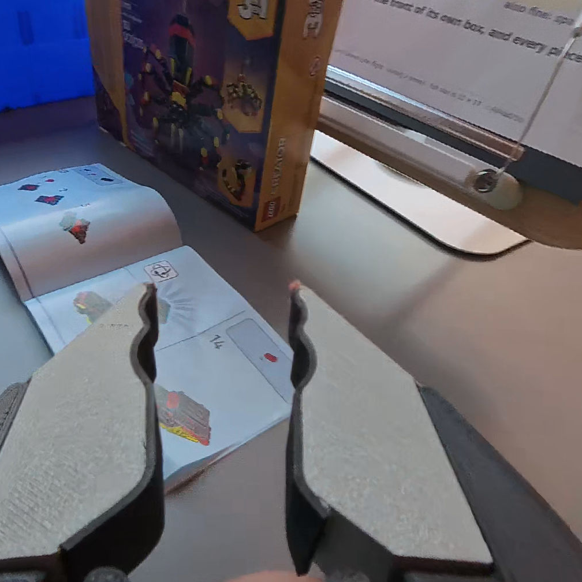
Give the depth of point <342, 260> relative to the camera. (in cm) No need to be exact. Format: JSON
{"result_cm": 31}
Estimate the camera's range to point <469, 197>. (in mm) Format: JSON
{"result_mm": 277}
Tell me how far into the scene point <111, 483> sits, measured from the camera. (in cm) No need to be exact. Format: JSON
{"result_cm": 7}
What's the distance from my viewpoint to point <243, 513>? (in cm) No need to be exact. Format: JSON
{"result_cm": 17}
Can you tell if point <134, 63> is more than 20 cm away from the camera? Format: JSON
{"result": true}
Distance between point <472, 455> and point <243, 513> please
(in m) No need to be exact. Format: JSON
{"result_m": 0.12}
